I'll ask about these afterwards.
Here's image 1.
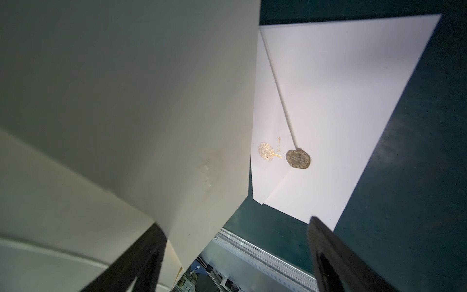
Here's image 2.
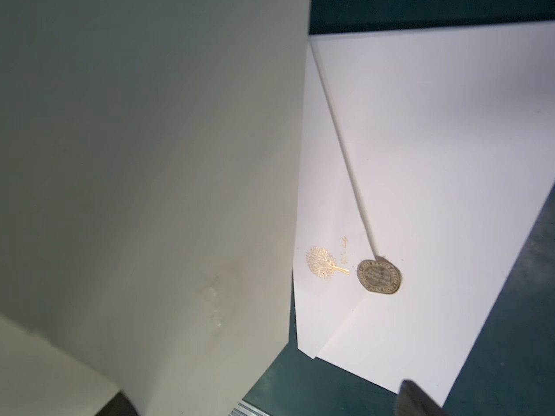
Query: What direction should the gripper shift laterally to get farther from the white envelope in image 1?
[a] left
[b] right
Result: a
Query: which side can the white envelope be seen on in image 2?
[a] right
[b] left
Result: a
